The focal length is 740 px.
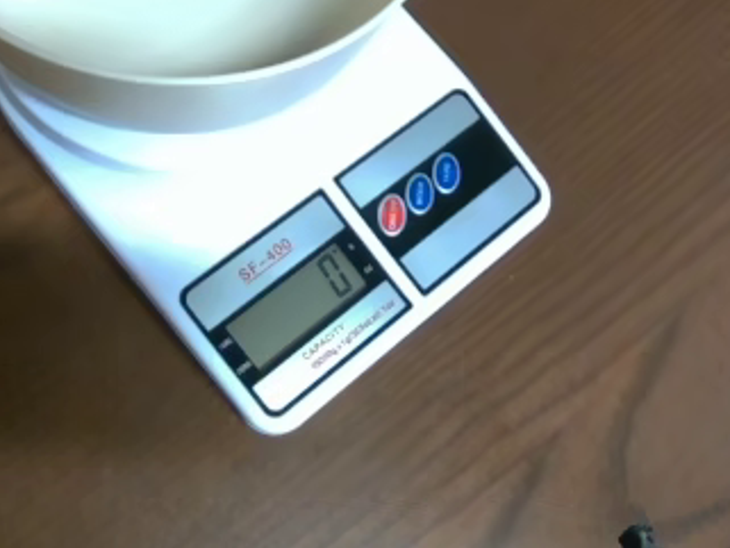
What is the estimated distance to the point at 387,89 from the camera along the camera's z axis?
0.299 meters

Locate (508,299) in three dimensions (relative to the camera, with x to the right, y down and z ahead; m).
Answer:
(0.057, 0.011, 0.308)

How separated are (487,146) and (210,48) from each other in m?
0.114

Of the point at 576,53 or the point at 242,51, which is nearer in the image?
the point at 242,51

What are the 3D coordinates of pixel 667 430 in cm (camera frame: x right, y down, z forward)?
(12.0, 6.3, 30.5)

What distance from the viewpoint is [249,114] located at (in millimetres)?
228

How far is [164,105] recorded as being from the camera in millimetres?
205

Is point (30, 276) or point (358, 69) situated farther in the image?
point (358, 69)

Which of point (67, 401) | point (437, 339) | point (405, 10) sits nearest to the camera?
point (67, 401)

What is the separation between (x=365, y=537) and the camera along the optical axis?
26.7cm

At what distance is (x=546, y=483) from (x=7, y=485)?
7.89 inches

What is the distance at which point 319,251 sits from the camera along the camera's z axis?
273mm

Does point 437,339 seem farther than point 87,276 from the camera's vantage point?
Yes

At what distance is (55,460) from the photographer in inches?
9.88

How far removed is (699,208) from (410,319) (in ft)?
0.491

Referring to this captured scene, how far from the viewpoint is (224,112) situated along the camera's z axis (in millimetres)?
219

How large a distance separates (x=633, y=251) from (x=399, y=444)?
0.133 m

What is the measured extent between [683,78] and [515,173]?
11.4 cm

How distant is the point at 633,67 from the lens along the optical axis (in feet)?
1.169

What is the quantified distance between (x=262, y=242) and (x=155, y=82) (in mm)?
89

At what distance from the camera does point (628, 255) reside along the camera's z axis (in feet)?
1.069

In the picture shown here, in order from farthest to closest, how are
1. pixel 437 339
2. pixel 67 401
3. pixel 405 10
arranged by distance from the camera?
pixel 405 10, pixel 437 339, pixel 67 401

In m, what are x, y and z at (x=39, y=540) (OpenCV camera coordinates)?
(-0.114, 0.093, 0.242)
